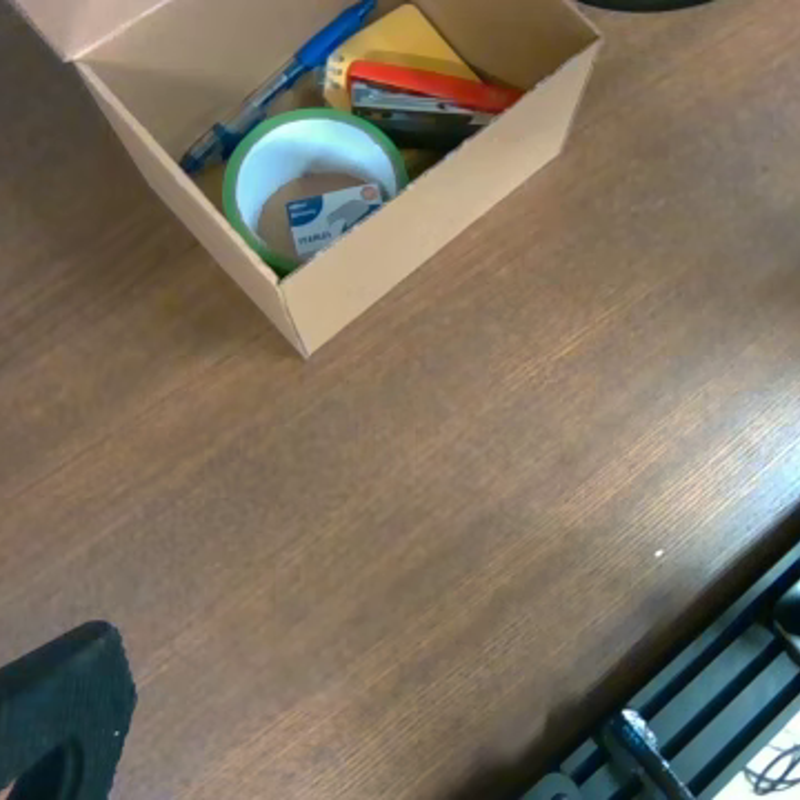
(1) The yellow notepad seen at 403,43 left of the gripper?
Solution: yes
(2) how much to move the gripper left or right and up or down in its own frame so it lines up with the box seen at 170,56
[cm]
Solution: 14.8 left / 7.0 up
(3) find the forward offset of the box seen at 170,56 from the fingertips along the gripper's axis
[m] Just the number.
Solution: 0.298
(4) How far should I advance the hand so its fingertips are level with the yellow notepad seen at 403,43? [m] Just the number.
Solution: 0.390
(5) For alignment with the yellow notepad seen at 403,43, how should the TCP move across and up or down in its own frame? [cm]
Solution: 5.0 left / 7.5 up
